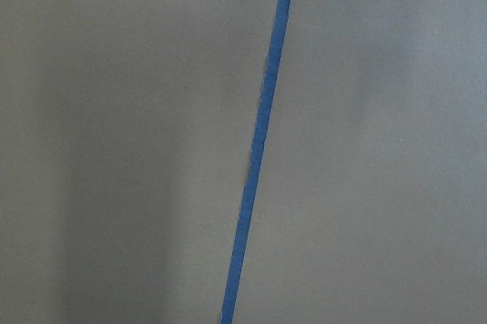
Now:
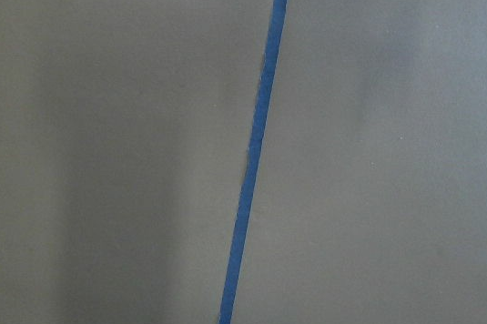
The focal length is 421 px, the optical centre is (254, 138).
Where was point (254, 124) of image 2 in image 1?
[257, 125]
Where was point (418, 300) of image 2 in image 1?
[417, 301]
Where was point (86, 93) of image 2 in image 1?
[91, 94]
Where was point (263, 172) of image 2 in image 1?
[265, 173]
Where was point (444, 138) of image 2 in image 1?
[443, 141]
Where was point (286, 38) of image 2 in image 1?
[289, 42]
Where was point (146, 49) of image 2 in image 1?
[151, 51]
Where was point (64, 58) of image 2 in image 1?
[70, 60]
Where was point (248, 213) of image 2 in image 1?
[250, 213]
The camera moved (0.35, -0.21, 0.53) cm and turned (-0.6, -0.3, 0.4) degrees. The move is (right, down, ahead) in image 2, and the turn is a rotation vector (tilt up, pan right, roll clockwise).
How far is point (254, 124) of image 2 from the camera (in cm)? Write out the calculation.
Match in image 1: (257, 125)
Lens distortion: small
With the camera's turn undone = (257, 125) rotated by (0.6, 0.3, -0.4) degrees = (259, 121)
Shift in x = 259 - 254 = 5 px, too small to triangulate
Depth by eye: about 32.0 cm
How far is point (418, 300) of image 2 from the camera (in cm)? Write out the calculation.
Match in image 1: (417, 301)
Lens distortion: small
With the camera's turn undone = (417, 301) rotated by (0.6, 0.3, -0.4) degrees = (420, 295)
Shift in y = 295 - 300 = -5 px, too small to triangulate
Depth by eye: about 33.9 cm
